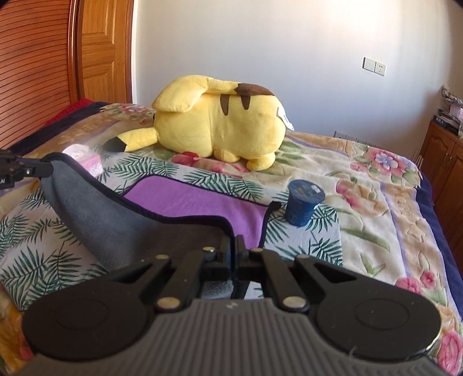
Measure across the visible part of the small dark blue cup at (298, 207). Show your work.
Physical size ≈ 8.6 cm
Edge pixels: (290, 224), (311, 182)
Apparent size = √((311 - 290)² + (224 - 182)²) = 47 px
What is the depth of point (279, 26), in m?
1.103
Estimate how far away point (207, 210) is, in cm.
38.2
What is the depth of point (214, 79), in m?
0.526
